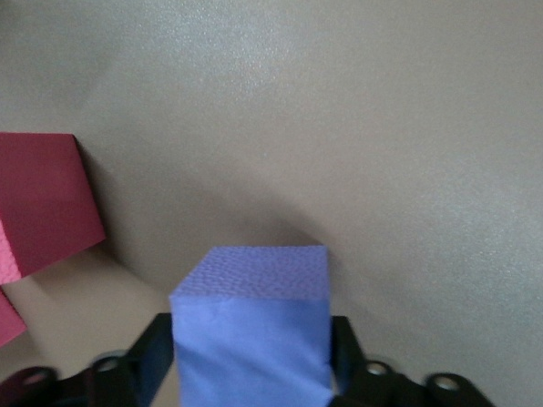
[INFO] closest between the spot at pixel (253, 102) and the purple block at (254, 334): the purple block at (254, 334)
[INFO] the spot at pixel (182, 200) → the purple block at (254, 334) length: 9 centimetres
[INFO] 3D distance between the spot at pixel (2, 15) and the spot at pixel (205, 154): 13 centimetres
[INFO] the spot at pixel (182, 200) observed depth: 19 centimetres
